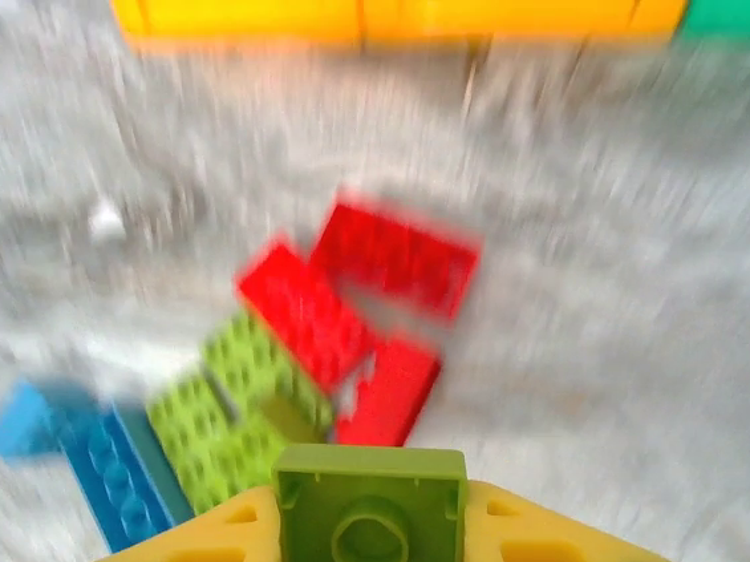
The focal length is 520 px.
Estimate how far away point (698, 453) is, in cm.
19.0
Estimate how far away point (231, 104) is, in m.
0.262
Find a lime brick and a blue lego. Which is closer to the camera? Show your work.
Lime brick: at (371, 514), depth ≈ 7.0 cm
Blue lego: at (40, 411), depth ≈ 21.9 cm
Comparison: 7.0 < 21.9
Answer: lime brick
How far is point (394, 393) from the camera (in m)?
0.187
